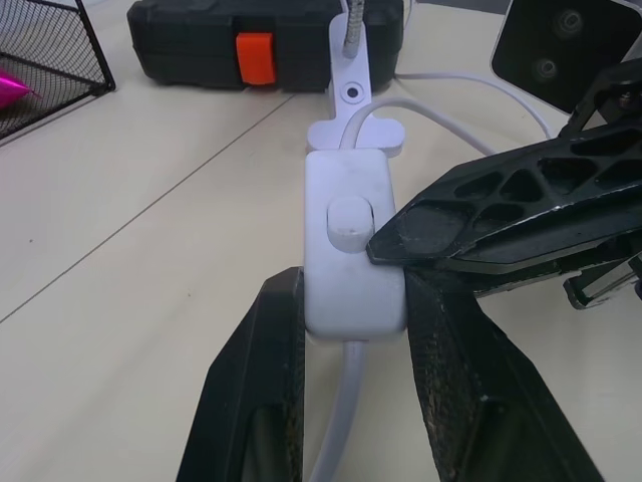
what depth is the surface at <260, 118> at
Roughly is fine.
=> Approximately 34 centimeters
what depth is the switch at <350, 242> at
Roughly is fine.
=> Approximately 9 centimeters
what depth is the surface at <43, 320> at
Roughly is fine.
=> Approximately 21 centimeters
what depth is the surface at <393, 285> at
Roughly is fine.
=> Approximately 9 centimeters
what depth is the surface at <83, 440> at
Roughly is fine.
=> Approximately 17 centimeters
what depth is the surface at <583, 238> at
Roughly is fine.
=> Approximately 8 centimeters
